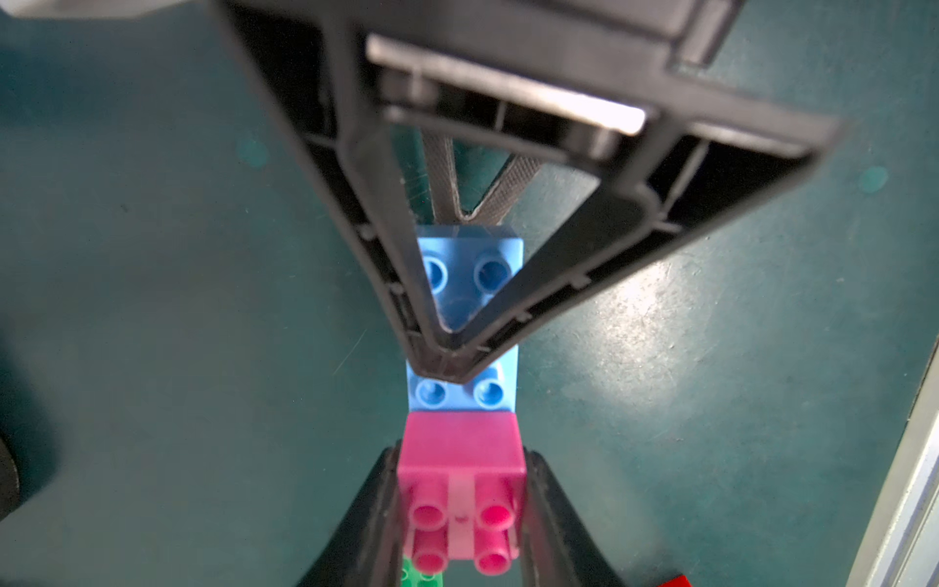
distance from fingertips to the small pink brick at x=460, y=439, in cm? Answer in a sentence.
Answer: The gap from the gripper tips to the small pink brick at x=460, y=439 is around 1.6 centimetres.
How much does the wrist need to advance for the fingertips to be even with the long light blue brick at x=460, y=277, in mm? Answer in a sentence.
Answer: Only counting the approach direction, the long light blue brick at x=460, y=277 is forward of the fingertip plane by 18 millimetres.
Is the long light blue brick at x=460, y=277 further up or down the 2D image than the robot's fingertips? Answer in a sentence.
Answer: The long light blue brick at x=460, y=277 is further up in the 2D image.
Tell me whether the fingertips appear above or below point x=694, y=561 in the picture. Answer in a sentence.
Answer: In the picture, the fingertips are above point x=694, y=561.
